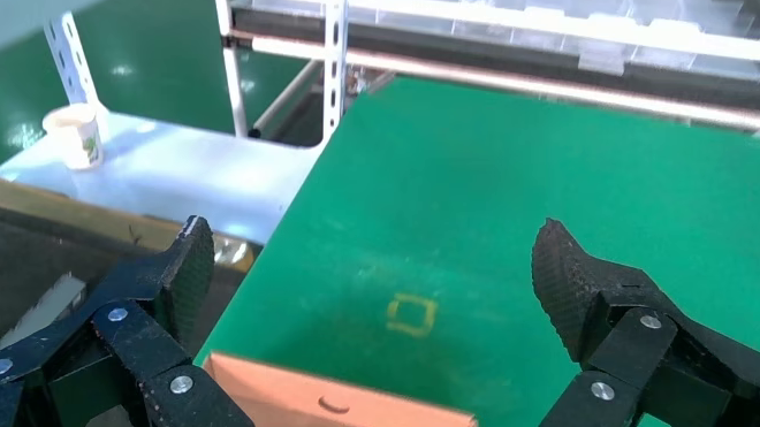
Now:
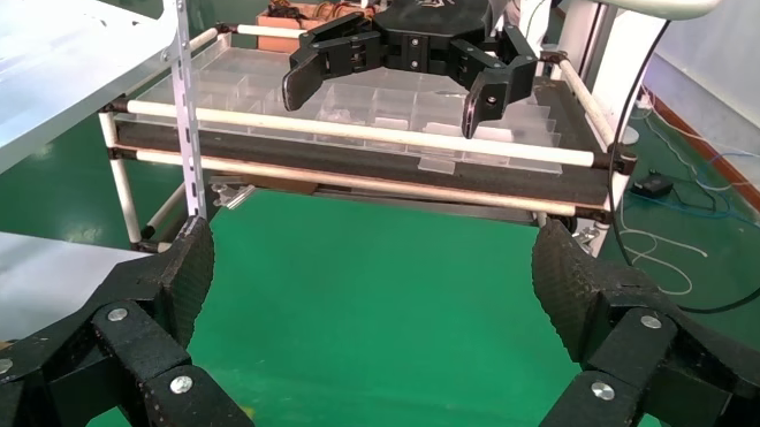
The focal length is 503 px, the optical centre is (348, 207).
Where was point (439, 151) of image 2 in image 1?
[603, 47]
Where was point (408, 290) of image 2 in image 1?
[598, 190]
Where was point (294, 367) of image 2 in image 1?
[475, 262]
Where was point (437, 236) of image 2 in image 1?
[622, 135]
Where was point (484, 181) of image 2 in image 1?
[660, 84]
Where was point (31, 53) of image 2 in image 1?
out of view
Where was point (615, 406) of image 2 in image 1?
on the gripper
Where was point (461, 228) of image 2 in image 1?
[650, 128]
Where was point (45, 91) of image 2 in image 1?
out of view
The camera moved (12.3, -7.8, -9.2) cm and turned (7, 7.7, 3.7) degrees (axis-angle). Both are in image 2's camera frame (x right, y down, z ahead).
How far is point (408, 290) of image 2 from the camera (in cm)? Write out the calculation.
Match in image 1: (598, 190)
Lens distortion: small
Corrected for the turn = (598, 190) rotated by (-7, -7.7, -3.7) degrees = (519, 238)
Shift in x = 519 - 408 = 111 px
Pixels from centre = 519 - 348 = 171 px
Depth = (focal length * move right - pixels from centre * move ahead) / shift = (503 * 12.3 - 171 * (-9.2)) / 111 = (6186.9 - (-1573.2)) / 111 = 7760.1 / 111 = 69.9 cm
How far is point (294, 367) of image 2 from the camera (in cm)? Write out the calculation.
Match in image 1: (475, 262)
Lens distortion: small
Corrected for the turn = (475, 262) rotated by (-7, -7.7, -3.7) degrees = (412, 317)
Shift in x = 412 - 294 = 118 px
Pixels from centre = 412 - 348 = 64 px
Depth = (focal length * move right - pixels from centre * move ahead) / shift = (503 * 12.3 - 64 * (-9.2)) / 118 = (6186.9 - (-588.8)) / 118 = 6775.7 / 118 = 57.4 cm
